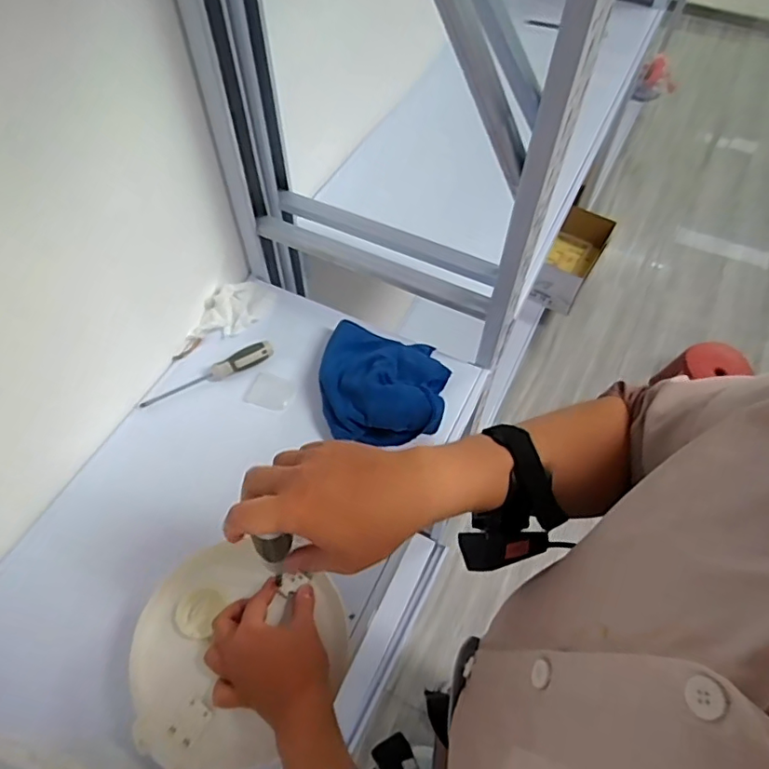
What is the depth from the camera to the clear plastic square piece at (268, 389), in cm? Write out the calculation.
Edges: (249, 385), (291, 400)
Physical size across the line of sight ≈ 6.1 cm
Size in pixels = sqrt((291 - 249)^2 + (400 - 385)^2) = 45 px
Focal length ≈ 550 px
Depth = focal length * physical size / size in pixels = 550 * 6.1 / 45 = 74.6 cm
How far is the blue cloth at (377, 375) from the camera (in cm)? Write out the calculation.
Edges: (318, 373), (451, 373)
Physical size across the line of sight ≈ 17.5 cm
Size in pixels = 451 - 318 = 133 px
Depth = focal length * physical size / size in pixels = 550 * 17.5 / 133 = 72.4 cm
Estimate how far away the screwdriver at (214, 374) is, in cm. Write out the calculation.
Edges: (144, 408), (271, 345)
Physical size across the line of sight ≈ 19.4 cm
Size in pixels = sqrt((271 - 144)^2 + (408 - 345)^2) = 142 px
Depth = focal length * physical size / size in pixels = 550 * 19.4 / 142 = 75.1 cm
